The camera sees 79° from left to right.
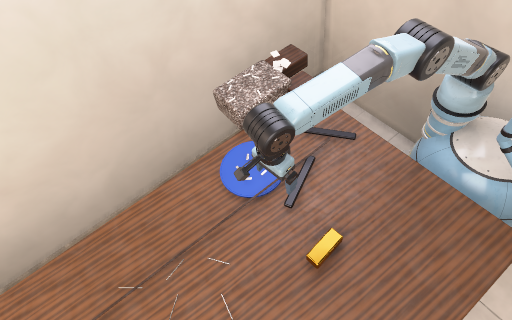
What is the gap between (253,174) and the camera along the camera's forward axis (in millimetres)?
1209

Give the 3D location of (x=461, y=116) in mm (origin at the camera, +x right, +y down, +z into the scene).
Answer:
(770, -163, 1160)

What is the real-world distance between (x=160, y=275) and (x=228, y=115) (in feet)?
2.360

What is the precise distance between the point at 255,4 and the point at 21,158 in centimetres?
137.8

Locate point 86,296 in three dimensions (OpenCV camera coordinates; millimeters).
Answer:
(-571, 460, 1043)

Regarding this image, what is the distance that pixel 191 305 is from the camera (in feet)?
3.217

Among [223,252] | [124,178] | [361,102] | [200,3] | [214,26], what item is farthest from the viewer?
[361,102]

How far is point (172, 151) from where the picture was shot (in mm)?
1974

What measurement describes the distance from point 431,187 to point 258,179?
2.029 feet

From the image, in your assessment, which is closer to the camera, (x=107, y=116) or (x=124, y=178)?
(x=107, y=116)

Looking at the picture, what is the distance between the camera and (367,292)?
932 millimetres

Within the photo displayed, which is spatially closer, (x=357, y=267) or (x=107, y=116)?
(x=357, y=267)

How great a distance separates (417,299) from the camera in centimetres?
90.4

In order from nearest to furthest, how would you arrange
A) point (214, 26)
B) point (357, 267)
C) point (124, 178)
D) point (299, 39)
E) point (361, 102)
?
point (357, 267) < point (214, 26) < point (124, 178) < point (299, 39) < point (361, 102)

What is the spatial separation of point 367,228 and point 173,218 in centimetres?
69.7

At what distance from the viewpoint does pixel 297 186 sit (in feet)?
3.763

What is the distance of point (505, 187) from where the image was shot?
3.689 feet

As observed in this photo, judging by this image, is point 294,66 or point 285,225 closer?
point 285,225

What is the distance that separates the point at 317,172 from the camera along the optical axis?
1.190m

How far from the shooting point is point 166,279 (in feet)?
3.393

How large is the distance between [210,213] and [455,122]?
3.347ft

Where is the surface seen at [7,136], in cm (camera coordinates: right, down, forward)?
(-105.1, -9.9, 130.9)

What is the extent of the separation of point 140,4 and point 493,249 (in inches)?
62.22
